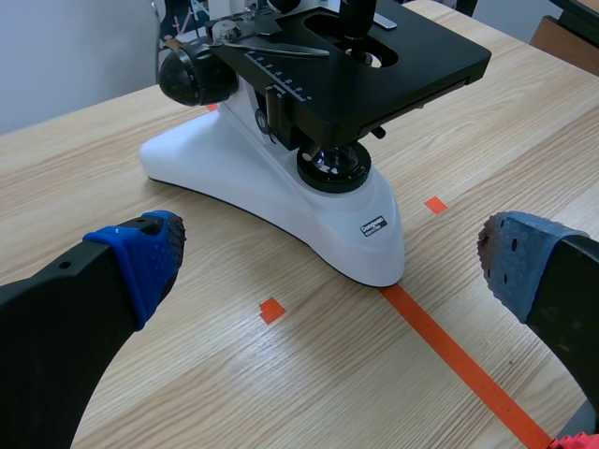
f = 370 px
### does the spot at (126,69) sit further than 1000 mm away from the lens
yes

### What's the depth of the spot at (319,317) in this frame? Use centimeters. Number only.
31.9

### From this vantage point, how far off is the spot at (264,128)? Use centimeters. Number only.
30.7

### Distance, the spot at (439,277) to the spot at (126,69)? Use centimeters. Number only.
143.0

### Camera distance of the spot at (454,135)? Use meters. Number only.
0.475

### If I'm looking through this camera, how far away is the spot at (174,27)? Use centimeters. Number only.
119.1

